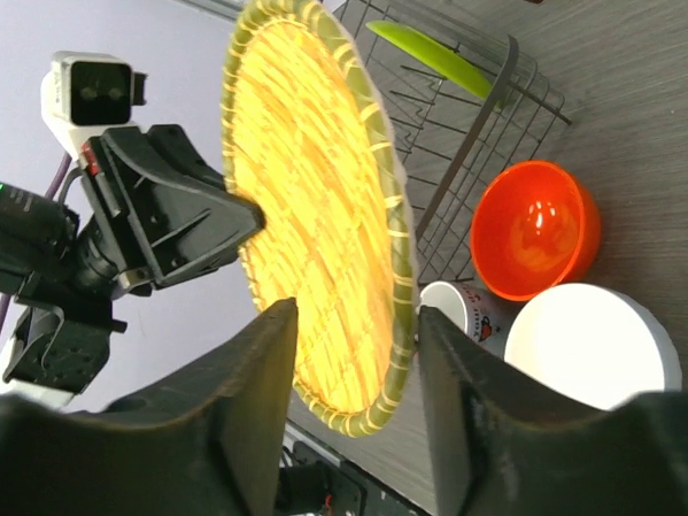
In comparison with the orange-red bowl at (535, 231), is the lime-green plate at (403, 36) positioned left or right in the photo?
left
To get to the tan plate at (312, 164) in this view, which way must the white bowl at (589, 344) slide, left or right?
left
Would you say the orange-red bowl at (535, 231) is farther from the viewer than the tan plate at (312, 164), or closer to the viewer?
farther
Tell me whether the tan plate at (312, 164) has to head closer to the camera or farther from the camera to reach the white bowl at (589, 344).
farther
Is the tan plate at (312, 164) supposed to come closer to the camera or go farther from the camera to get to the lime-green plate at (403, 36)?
farther
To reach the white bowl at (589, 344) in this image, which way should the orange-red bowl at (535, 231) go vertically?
down
